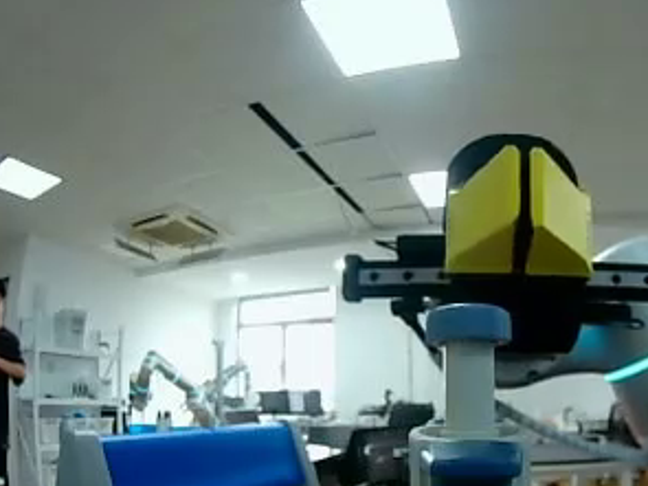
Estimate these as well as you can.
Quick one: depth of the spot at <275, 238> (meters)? Approximately 4.813 meters.
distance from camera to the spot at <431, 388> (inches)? Its depth is about 206.5 inches.
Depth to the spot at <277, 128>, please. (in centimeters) 286.6 centimeters or so.
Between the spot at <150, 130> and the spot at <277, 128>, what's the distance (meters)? Best guess: 0.834 meters.
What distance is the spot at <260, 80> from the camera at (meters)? About 2.432 meters from the camera.
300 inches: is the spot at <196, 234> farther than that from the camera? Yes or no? No
